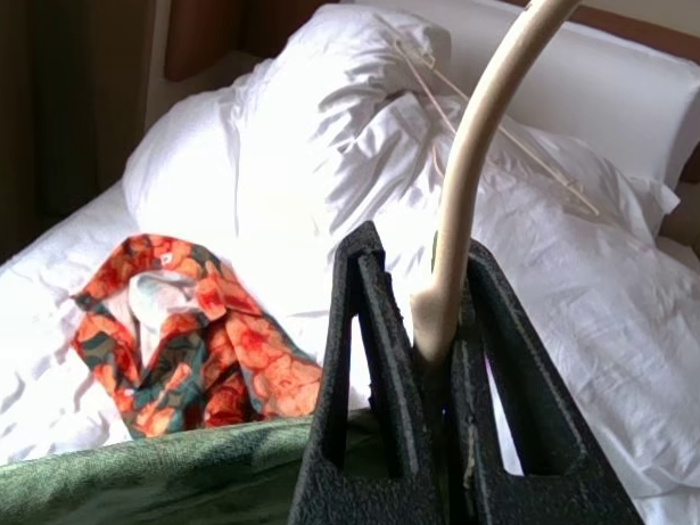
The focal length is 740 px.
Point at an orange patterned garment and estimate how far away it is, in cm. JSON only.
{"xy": [225, 374], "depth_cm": 91.2}
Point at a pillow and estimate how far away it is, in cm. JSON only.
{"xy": [610, 91], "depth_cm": 136.0}
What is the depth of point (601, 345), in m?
0.928
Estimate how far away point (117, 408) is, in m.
0.963
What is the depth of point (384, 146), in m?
0.983
